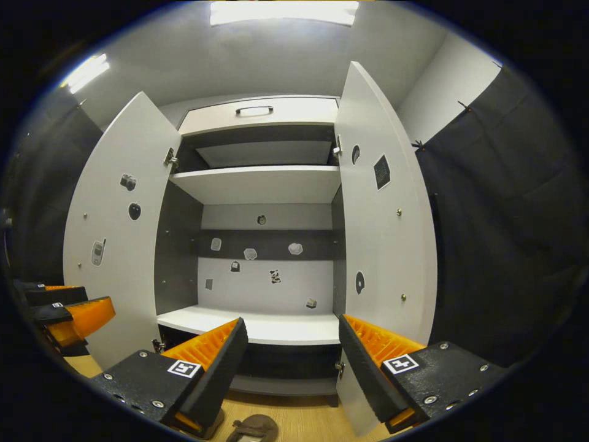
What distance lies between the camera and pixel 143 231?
363 millimetres

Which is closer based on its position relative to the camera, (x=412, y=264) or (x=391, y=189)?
(x=412, y=264)

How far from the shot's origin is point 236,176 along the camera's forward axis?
510 millimetres

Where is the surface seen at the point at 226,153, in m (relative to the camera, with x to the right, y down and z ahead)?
(-0.249, -0.284, 0.658)

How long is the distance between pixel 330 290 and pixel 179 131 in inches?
31.44

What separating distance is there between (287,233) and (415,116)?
207.3 centimetres

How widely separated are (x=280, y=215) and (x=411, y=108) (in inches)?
85.40

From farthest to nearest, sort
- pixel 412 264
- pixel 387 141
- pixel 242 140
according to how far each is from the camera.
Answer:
pixel 242 140 → pixel 387 141 → pixel 412 264

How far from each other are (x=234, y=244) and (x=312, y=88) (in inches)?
80.78

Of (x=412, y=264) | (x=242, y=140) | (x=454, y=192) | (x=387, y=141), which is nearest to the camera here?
(x=412, y=264)

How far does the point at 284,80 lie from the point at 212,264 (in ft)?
6.82

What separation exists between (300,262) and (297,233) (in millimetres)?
115

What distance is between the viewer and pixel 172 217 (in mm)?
501

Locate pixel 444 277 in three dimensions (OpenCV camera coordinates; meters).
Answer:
(0.737, 0.306, 0.715)

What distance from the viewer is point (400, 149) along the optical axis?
0.611 ft

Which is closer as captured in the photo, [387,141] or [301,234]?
[387,141]

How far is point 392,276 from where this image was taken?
0.20 meters

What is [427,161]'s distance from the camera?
98.0 centimetres

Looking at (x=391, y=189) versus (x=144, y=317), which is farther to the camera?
(x=144, y=317)

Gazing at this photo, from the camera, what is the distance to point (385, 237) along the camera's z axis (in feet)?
0.75

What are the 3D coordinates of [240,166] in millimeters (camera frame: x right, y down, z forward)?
(-221, -256, 754)

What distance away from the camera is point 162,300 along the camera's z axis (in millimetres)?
413

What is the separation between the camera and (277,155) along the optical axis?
2.274 ft
